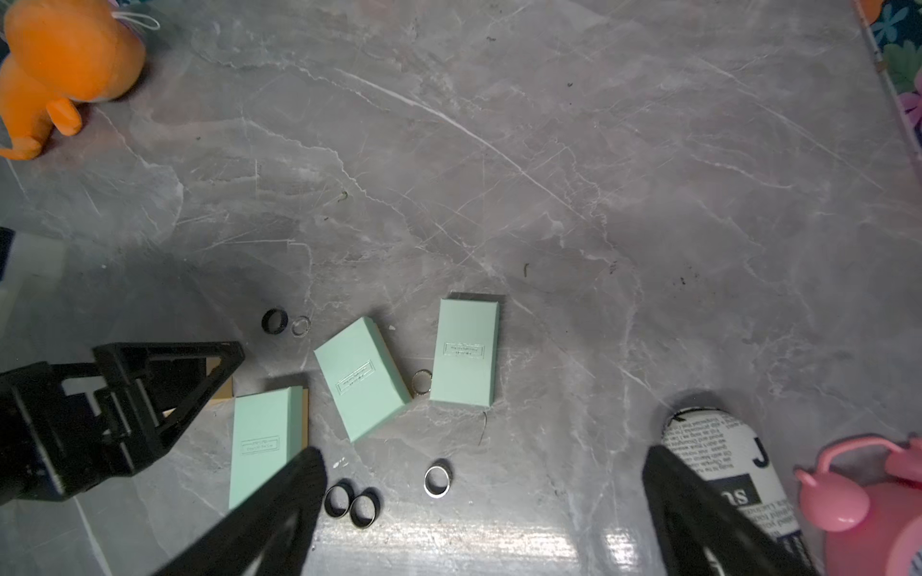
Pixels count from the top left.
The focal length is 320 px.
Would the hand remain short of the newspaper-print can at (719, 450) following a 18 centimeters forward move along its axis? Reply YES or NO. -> NO
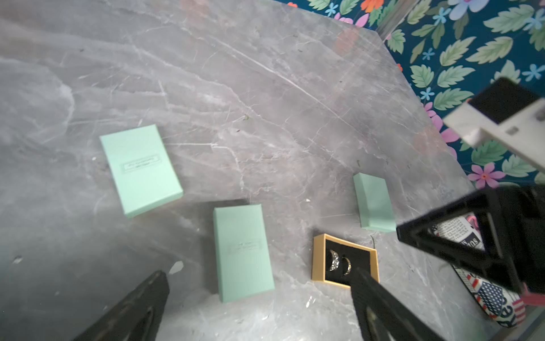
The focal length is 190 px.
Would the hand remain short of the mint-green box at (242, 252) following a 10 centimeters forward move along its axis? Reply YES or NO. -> NO
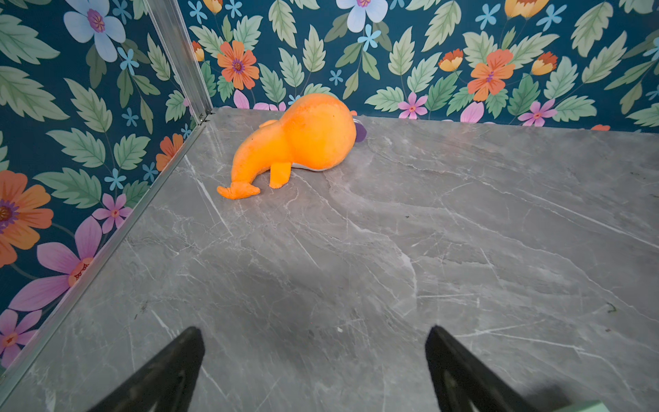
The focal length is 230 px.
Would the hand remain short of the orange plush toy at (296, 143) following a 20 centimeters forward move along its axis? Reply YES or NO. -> YES
